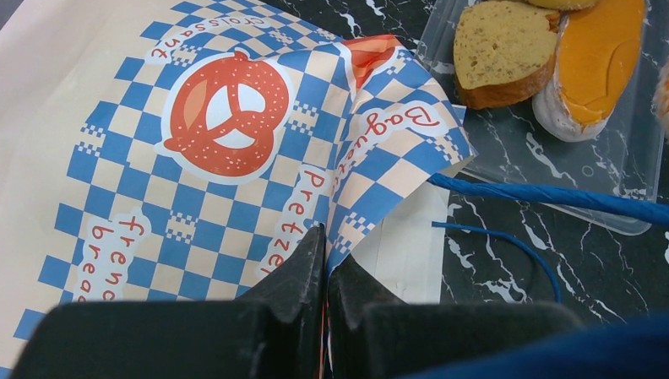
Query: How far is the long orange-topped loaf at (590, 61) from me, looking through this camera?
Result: 0.332 metres
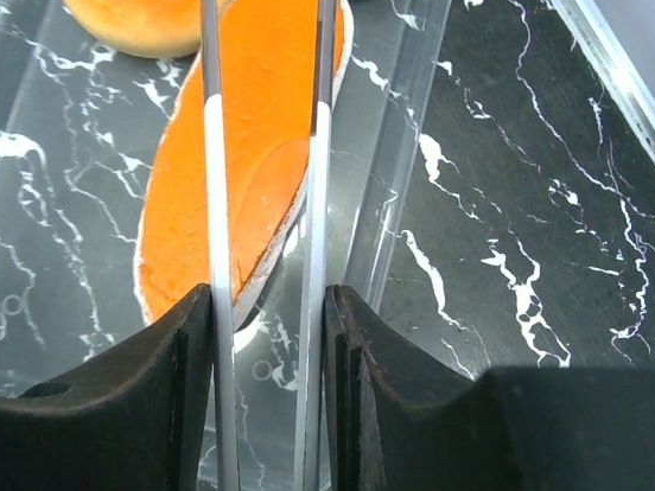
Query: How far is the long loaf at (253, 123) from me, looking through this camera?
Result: 0.244 metres
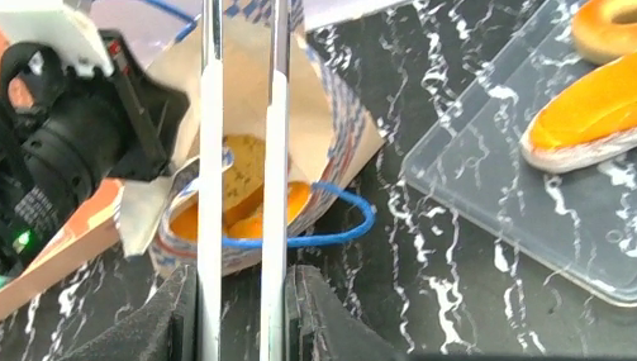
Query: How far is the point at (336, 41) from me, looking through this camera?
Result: 0.719 metres
